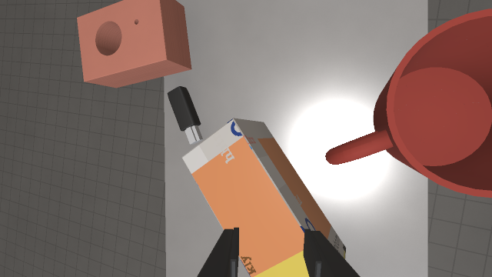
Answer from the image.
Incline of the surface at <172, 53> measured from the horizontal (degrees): 90
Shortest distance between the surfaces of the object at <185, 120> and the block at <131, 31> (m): 0.017
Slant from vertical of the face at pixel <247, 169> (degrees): 90
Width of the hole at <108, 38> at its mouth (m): 0.032
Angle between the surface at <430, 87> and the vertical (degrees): 90
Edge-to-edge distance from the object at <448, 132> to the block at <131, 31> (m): 0.154
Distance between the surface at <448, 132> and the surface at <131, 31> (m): 0.270
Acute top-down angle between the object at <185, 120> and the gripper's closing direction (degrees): 65
